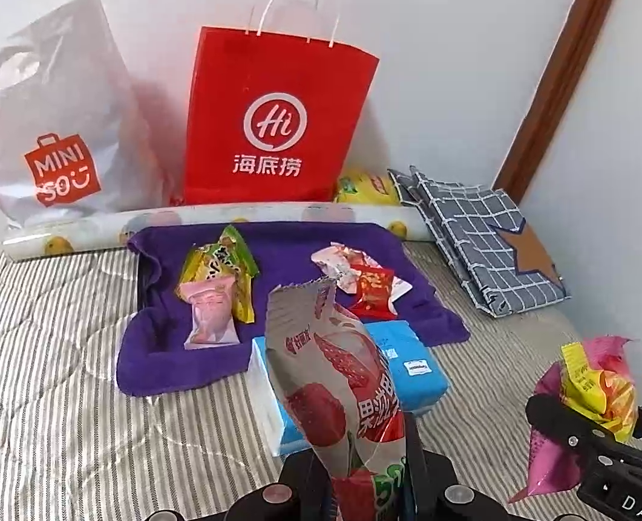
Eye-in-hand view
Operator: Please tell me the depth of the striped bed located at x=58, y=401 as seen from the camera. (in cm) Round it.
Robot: 26 cm.
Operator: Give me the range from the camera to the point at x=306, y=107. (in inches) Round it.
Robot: 19 in.
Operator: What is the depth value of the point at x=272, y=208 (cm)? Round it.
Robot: 50 cm.
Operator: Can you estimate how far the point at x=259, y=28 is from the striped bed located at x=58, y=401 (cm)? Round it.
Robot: 52 cm.
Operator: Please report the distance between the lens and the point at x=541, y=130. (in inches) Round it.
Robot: 27 in.
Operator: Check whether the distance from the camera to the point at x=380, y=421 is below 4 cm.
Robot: No.
